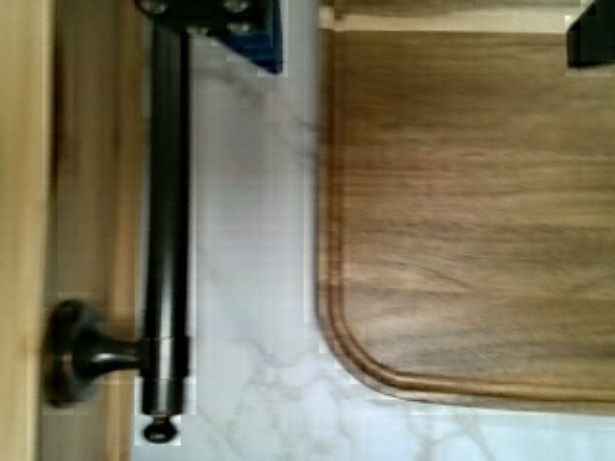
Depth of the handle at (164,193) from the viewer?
0.286m.

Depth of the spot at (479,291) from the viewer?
0.349m.

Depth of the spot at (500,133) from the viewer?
0.357m.

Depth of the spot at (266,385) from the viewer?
0.364m.

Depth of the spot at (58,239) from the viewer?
0.265m.

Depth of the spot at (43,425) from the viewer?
0.248m.

